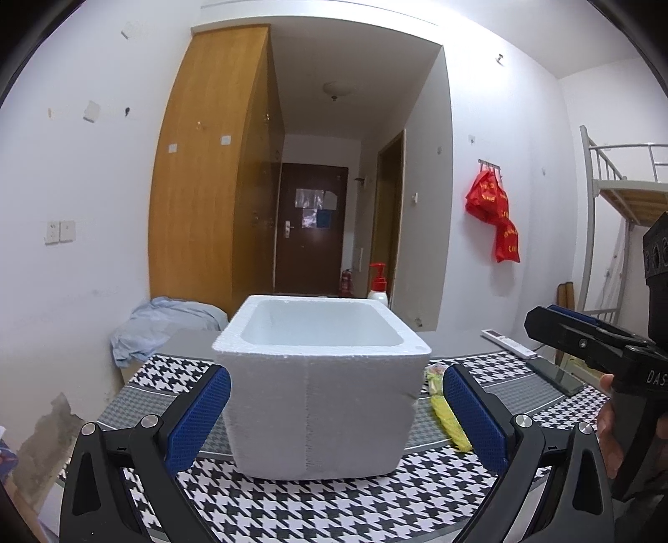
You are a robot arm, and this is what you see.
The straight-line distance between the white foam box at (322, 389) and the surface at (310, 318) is 16 cm.
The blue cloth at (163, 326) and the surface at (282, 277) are 290 cm apart.
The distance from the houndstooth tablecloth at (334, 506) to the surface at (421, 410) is 21 cm.
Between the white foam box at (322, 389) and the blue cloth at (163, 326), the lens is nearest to the white foam box.
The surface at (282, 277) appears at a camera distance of 396 cm.
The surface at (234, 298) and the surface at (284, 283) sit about 251 cm from each other.
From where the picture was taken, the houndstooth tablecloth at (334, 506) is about 19 cm away.
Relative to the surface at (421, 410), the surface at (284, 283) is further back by 363 cm.
